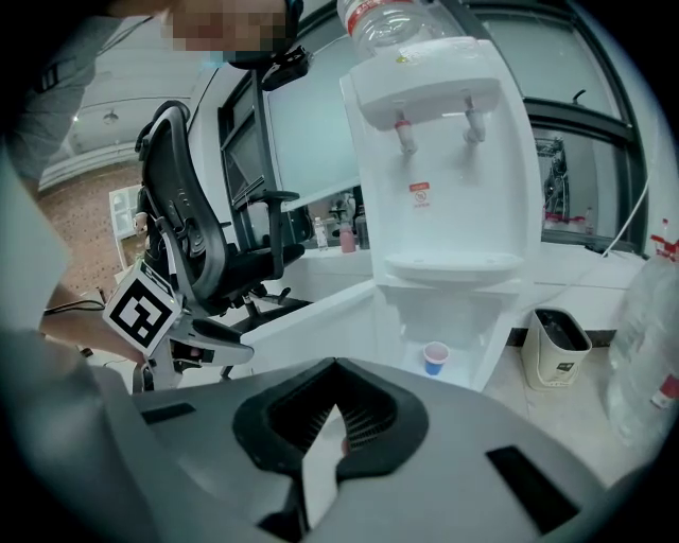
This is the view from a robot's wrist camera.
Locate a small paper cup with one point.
(433, 357)
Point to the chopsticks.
chopsticks not found
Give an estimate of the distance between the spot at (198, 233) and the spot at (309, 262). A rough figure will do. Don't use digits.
five hundred thirty-eight millimetres
